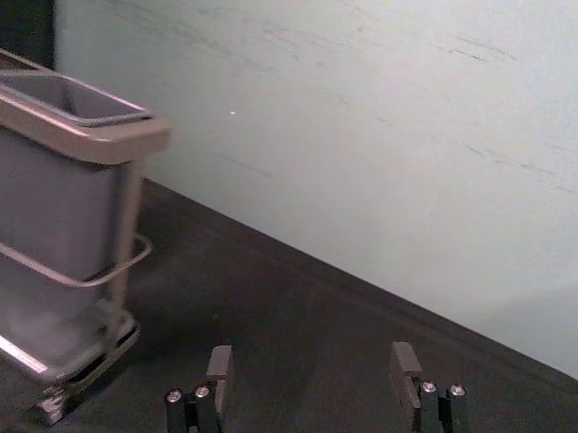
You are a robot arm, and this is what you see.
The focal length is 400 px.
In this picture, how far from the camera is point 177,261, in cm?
37.9

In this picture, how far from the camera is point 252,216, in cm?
81.2

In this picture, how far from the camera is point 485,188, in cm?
64.7

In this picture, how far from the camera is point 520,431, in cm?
33.4

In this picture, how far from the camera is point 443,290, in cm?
73.5

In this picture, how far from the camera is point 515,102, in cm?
59.1

